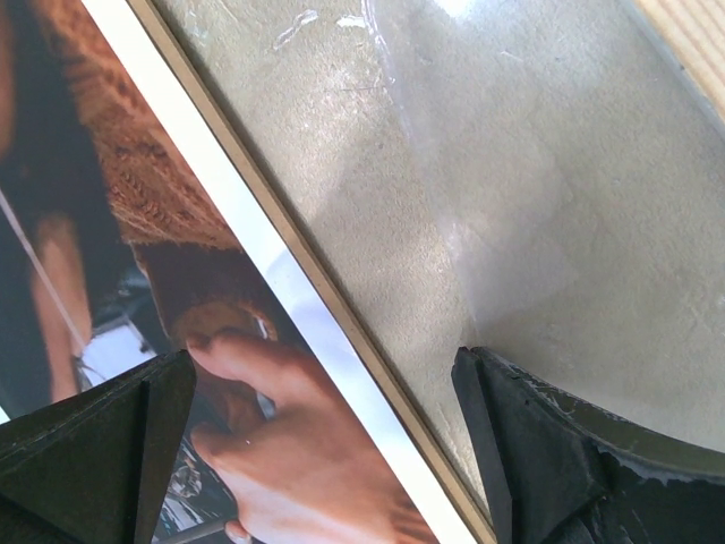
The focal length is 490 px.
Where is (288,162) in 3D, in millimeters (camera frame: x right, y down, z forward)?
(-24, -35, 155)

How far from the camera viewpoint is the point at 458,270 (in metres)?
0.143

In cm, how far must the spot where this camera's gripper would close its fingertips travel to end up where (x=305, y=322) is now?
2.6

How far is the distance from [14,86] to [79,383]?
151 mm

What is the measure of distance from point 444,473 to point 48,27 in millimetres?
213

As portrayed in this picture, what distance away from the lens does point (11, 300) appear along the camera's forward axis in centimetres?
25.7

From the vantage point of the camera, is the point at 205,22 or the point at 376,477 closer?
the point at 205,22

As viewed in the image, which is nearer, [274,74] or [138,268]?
[274,74]

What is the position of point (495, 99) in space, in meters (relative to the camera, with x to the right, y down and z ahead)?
(0.033, -0.043, 0.122)

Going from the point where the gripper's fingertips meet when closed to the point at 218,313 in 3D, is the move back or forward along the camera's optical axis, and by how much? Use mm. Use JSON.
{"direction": "forward", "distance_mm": 41}

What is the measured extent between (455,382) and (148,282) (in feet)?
0.430

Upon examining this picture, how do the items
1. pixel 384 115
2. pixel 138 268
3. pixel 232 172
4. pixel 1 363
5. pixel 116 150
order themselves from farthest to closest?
pixel 1 363, pixel 138 268, pixel 116 150, pixel 232 172, pixel 384 115

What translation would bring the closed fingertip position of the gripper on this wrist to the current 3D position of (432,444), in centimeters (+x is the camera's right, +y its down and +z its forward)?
(3.4, 3.3, 2.0)

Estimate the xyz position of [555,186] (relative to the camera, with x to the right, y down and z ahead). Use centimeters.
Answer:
(4.9, -2.2, 12.3)

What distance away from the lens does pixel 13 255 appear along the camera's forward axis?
240mm

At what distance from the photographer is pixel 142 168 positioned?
17.7 centimetres

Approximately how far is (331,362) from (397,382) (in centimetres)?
2.4

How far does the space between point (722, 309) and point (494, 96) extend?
0.075m

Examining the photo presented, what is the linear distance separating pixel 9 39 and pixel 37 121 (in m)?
0.031

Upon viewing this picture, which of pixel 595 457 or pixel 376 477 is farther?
pixel 376 477

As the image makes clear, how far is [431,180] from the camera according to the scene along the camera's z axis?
0.137 metres

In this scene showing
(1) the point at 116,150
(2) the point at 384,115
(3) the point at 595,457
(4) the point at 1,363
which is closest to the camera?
(3) the point at 595,457

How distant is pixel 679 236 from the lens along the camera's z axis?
11.6cm

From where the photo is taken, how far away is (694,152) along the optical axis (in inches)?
4.27

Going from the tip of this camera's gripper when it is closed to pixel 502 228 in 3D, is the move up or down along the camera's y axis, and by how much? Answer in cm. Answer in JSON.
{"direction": "up", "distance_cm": 3.8}

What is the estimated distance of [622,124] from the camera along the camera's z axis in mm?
112

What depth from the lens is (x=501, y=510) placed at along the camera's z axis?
11.9 centimetres
